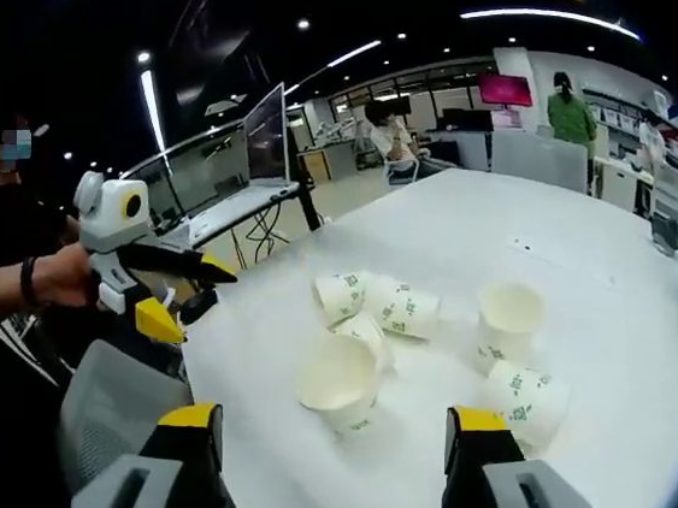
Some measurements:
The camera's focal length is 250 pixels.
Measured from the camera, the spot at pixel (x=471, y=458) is 2.1 in away.
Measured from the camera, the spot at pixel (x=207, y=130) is 179.9 in away.
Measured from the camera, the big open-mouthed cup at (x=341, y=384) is 7.0 in away.
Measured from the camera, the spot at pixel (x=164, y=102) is 116.6 in away.
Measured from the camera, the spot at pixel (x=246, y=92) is 158.5 in away.
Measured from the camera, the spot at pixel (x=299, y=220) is 121.6 in away.
